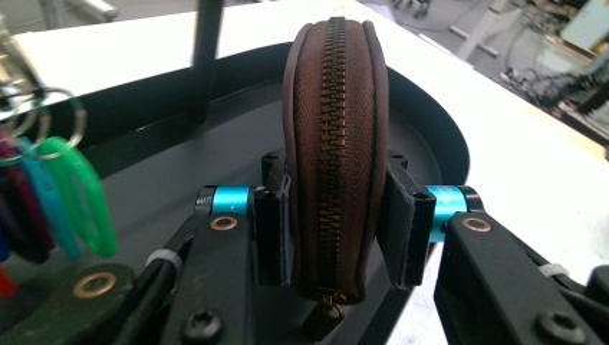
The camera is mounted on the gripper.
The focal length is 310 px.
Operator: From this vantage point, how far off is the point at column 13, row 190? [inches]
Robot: Approximately 3.2 in.
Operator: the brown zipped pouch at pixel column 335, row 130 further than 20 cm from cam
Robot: no
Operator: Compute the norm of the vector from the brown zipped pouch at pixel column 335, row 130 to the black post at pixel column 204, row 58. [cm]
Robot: It comes to 10.8 cm.
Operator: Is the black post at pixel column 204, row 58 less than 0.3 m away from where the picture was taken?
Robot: yes
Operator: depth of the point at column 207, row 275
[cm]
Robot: The point at column 207, row 275 sits about 5.6 cm away.
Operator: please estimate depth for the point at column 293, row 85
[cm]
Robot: 8.4 cm.
